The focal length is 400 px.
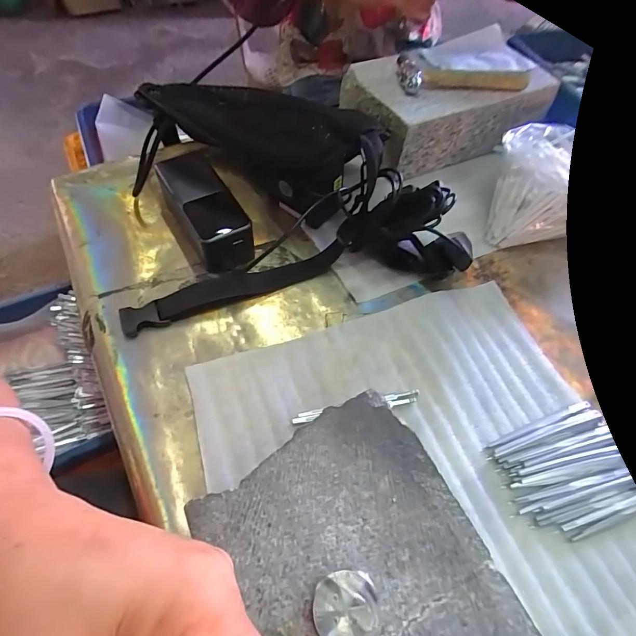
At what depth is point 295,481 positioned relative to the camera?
247 millimetres

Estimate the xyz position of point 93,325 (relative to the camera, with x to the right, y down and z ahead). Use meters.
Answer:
(-0.206, 0.007, 0.363)

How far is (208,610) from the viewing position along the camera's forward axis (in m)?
0.12

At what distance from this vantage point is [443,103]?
1.503 ft

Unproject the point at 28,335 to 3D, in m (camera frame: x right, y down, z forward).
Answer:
(-0.480, 0.030, 0.657)

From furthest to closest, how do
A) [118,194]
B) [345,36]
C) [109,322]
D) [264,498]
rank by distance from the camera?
[345,36] > [118,194] > [109,322] > [264,498]

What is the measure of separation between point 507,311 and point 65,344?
610 millimetres

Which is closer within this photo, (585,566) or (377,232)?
(585,566)

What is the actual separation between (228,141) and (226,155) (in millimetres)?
20

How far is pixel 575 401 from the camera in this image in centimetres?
34.8

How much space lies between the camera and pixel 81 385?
568 millimetres

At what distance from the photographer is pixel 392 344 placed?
363 millimetres

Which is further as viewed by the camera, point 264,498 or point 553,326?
point 553,326

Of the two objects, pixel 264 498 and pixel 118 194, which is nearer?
pixel 264 498

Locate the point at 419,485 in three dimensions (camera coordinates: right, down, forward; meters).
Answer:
(0.064, 0.106, 0.249)

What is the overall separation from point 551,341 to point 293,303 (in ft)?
0.83

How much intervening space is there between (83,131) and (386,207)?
0.89 meters

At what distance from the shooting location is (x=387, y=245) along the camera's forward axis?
16.49 inches

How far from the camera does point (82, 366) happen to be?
56.8cm

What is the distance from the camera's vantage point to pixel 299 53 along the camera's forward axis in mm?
743

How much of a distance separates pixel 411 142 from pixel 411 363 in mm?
258

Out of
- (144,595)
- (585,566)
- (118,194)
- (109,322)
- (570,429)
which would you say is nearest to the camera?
(144,595)

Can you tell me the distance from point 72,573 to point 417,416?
26.3cm
